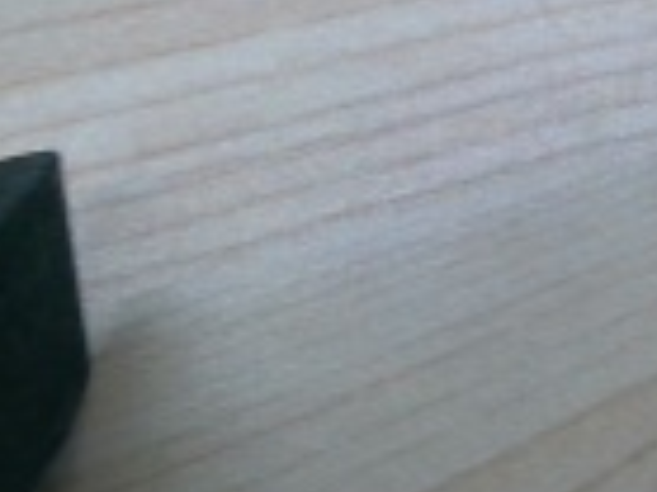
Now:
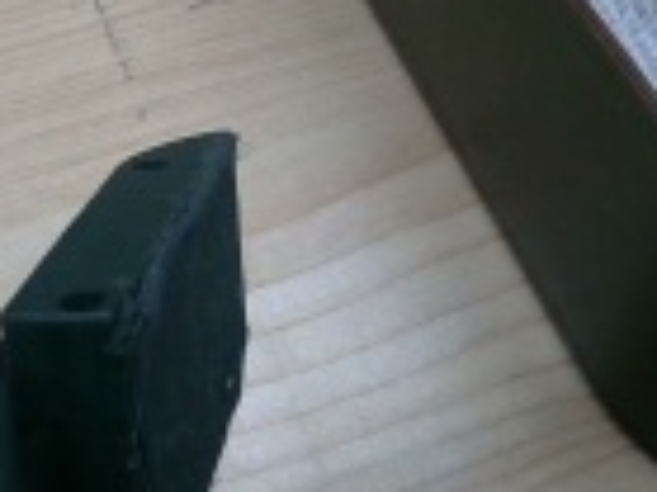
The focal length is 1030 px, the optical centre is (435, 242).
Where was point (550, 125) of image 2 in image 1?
out of view
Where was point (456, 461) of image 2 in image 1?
out of view
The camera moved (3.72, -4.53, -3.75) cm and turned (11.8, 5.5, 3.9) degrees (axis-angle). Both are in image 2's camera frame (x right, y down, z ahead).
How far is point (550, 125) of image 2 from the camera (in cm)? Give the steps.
In image 1: out of view, so can't triangulate
Depth ≈ 15.7 cm
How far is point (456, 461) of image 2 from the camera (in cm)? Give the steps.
In image 1: out of view, so can't triangulate
Depth ≈ 16.5 cm
